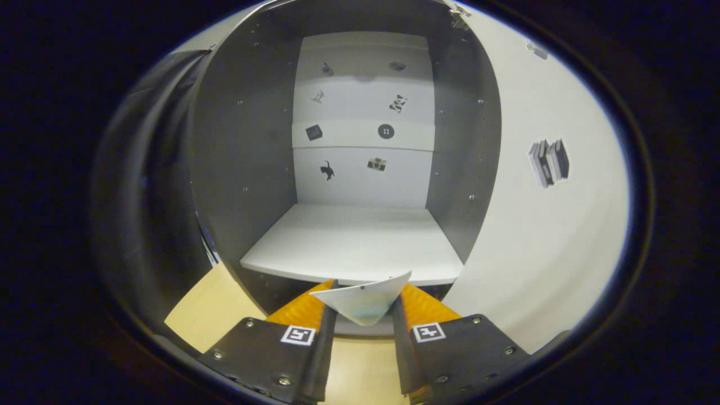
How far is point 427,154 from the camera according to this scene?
42.7 centimetres

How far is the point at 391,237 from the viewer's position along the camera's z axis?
335mm

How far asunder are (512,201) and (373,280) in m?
0.198

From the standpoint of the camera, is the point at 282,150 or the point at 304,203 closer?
the point at 282,150

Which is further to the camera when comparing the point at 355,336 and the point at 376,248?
the point at 355,336

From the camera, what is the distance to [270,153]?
0.328 m

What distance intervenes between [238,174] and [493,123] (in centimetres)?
37.4

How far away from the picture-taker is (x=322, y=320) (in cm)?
8.3

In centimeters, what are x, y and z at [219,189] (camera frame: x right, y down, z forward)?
(-20.2, -3.3, 19.9)

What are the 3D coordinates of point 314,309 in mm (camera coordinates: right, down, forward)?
(-31, 70, 96)

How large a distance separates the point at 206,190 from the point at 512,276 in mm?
358

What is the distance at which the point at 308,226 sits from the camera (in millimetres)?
360

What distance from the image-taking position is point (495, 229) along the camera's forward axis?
6.20 inches

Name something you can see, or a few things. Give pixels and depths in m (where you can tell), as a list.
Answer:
- bluish tint (364,297)
- cabinet (241,169): 0.245 m
- light wooden tabletop (208,306)

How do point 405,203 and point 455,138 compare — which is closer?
point 455,138

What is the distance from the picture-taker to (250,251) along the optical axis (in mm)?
268

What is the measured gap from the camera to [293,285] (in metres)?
0.429

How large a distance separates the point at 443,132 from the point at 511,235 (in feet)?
1.013
